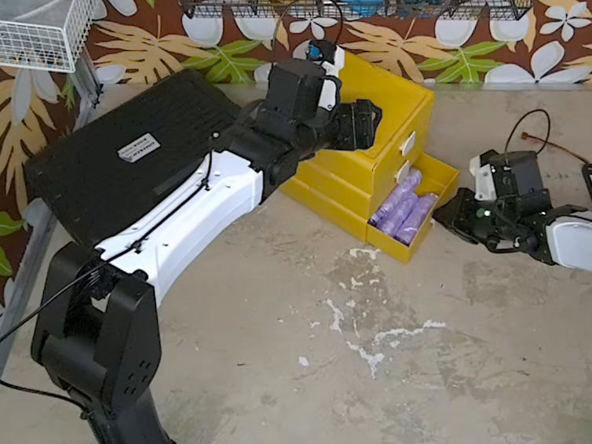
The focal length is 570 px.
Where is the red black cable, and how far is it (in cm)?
(525, 136), 114.9 cm
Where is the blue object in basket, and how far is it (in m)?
(364, 0), 0.957 m
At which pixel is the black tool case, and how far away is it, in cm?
(106, 165), 100.7 cm
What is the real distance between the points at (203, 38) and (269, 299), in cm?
55.2
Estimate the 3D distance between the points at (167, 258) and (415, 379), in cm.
51.3
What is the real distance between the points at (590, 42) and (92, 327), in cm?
108.7
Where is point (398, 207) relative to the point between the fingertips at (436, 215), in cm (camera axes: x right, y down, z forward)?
-6.3, -1.2, 0.9
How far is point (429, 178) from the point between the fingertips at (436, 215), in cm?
8.6
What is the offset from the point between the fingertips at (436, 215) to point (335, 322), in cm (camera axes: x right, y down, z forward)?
-17.0, 16.3, -6.0
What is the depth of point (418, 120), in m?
0.885
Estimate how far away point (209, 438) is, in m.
0.807
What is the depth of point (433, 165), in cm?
103.2
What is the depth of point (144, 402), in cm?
57.1
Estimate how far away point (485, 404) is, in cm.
83.5
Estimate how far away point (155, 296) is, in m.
0.460
